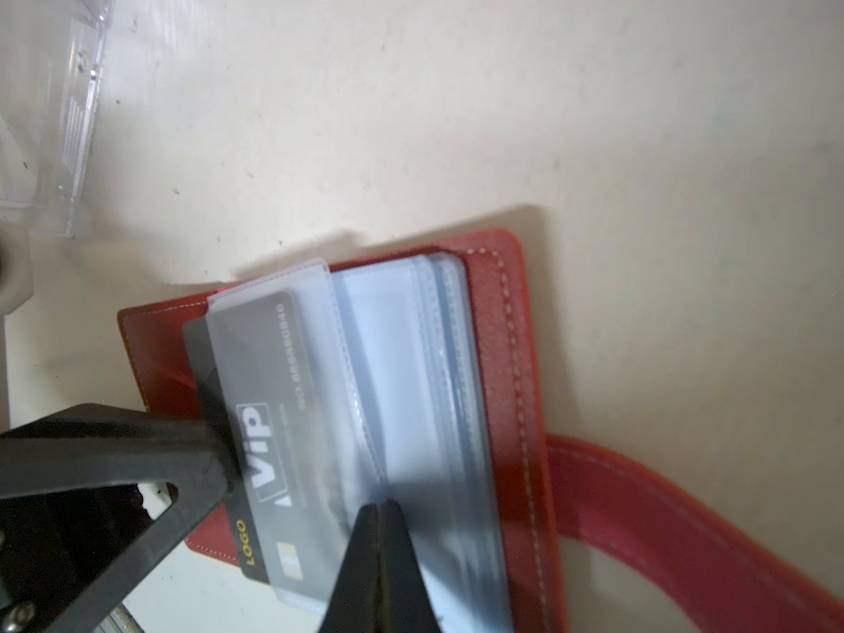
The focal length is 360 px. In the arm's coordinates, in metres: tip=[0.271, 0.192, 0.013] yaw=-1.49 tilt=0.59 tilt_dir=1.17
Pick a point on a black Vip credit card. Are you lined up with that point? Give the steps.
Black Vip credit card: pixel (262, 394)
Spot straight below the gripper: (388, 510)
Offset right in the image ≈ -0.039 m
Offset up in the image ≈ 0.026 m
Image right, in the arm's axes = (cos(yaw), sin(yaw)) = (cos(-1.49), sin(-1.49)) = (0.081, -0.997)
Image up, in the arm's axes = (-sin(yaw), cos(yaw)) = (0.997, 0.081)
Move = offset right × image right + offset up × image up = -0.039 × (0.081, -0.997) + 0.026 × (0.997, 0.081) = (0.023, 0.041) m
Target = tip + move = (0.271, 0.192) + (0.023, 0.041) = (0.294, 0.233) m
Distance to move = √(0.023² + 0.041²) = 0.047 m
Lined up (within 0.02 m)? 0.047 ≥ 0.02, so no
